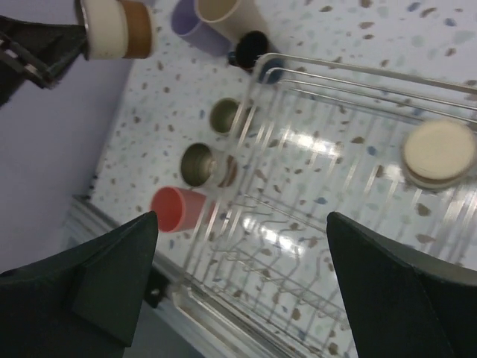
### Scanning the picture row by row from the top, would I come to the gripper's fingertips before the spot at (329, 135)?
No.

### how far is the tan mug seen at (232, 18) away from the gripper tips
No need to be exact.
About 390 mm.

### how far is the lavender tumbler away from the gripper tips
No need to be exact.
About 443 mm.

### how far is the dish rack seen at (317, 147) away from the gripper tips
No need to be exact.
About 357 mm.

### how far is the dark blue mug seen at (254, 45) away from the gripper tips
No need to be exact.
About 406 mm.

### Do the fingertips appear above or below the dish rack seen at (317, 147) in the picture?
Below.

